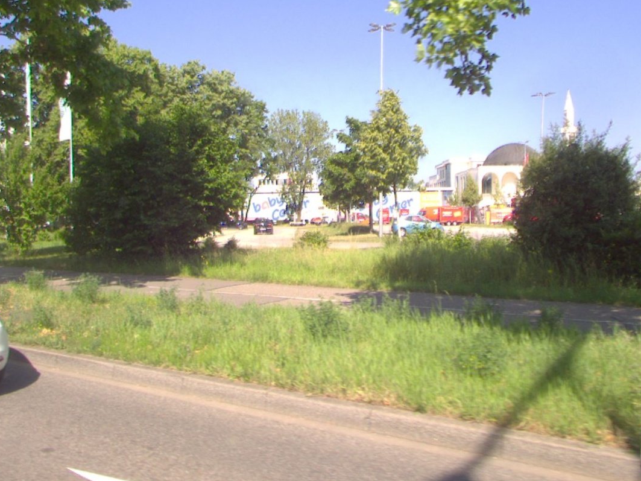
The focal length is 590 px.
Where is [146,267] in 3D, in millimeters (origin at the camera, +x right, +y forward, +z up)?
(-5298, 18019, -796)

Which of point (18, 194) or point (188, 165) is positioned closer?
point (188, 165)

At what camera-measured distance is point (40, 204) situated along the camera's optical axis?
2509 cm

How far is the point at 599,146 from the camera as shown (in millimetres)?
13024

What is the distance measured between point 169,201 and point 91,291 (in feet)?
27.3

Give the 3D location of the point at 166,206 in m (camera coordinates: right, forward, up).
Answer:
(-5.00, 19.15, 1.08)

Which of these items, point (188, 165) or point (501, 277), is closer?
point (501, 277)

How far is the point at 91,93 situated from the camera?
48.6 ft

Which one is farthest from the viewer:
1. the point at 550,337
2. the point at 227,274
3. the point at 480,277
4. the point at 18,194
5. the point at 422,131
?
the point at 18,194

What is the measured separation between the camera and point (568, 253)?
1316 cm

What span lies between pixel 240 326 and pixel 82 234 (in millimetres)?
16112

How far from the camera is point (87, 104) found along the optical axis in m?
14.7

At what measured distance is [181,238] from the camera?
19.5 m

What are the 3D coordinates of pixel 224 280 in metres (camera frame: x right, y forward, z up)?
(-2.53, 15.63, -1.01)

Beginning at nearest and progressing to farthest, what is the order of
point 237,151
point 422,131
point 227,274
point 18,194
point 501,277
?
point 501,277, point 227,274, point 237,151, point 422,131, point 18,194

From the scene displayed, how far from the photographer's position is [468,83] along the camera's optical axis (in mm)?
6732

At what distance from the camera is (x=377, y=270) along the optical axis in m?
14.8

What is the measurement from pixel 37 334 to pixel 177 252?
12.2 m

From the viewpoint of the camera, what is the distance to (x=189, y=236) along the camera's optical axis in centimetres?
1919

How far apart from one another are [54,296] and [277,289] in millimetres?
4637

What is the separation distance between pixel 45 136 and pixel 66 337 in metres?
57.8

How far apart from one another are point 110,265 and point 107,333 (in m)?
12.5

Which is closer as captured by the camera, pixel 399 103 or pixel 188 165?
pixel 188 165
